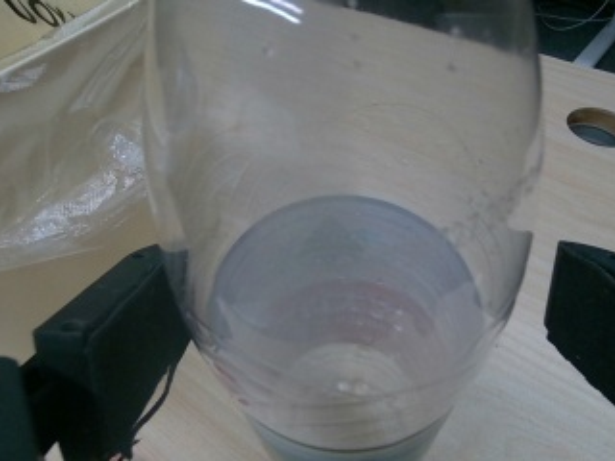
Please tell me the depth of the point at <177, 436> as seen from the camera. No need to be exact. Don't use digits.
Answer: Twenty centimetres
Please tell me the depth of the point at <166, 408> as seen from the camera. No need to be exact. Don't use digits.
Answer: Twenty-one centimetres
Please tell me the depth of the point at <592, 319> as seen from the camera. No need to be exact. Don't use digits.
Answer: Eight centimetres
